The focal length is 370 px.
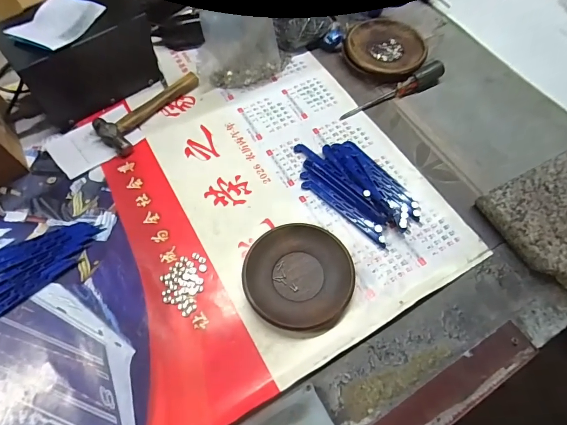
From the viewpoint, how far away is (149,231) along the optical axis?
42.4cm

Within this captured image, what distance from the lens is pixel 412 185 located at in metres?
0.456

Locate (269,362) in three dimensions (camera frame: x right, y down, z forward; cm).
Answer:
(-1.3, 14.6, 35.7)

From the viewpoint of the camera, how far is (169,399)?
0.341 m

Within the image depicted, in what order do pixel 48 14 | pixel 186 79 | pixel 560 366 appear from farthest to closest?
pixel 560 366, pixel 186 79, pixel 48 14

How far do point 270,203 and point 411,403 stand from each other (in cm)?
25.5

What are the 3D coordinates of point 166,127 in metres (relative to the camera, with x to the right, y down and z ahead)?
(-0.158, -0.115, 0.494)

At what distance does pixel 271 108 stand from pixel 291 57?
106mm

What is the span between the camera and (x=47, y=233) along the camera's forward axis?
42.0 cm

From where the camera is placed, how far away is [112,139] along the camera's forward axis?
46.5 centimetres

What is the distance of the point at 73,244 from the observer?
41.3 cm

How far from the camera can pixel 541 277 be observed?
1.326 feet

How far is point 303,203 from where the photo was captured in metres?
0.445

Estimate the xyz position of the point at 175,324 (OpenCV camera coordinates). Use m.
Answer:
(-0.111, 0.114, 0.374)

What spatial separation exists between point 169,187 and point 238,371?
9.07 inches

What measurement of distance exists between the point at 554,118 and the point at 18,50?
699mm

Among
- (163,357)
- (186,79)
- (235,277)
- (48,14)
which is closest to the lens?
(163,357)

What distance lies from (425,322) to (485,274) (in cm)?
9.3

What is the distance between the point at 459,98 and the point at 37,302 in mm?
598

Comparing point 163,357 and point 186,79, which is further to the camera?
point 186,79

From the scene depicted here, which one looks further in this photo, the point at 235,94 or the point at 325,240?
the point at 235,94

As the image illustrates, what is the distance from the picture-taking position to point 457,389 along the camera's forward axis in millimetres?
347
